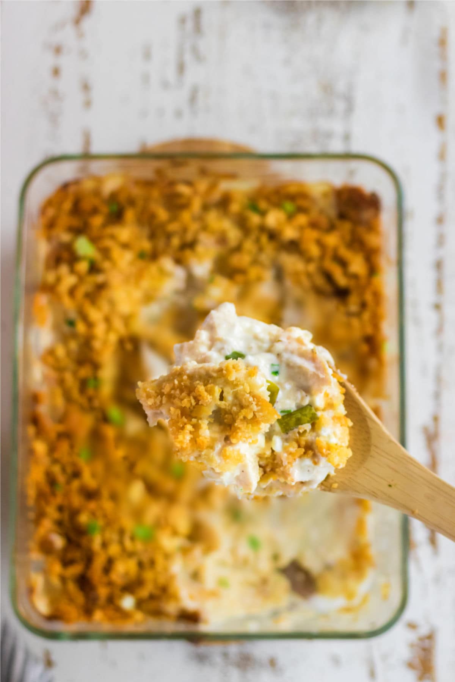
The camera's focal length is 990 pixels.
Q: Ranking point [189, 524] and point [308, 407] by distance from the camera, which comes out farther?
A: point [189, 524]
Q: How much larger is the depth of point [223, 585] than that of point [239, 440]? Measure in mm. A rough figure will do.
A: 141 millimetres
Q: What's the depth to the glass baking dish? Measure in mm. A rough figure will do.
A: 558 millimetres
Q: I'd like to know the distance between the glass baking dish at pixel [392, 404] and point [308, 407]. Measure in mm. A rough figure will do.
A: 129 millimetres
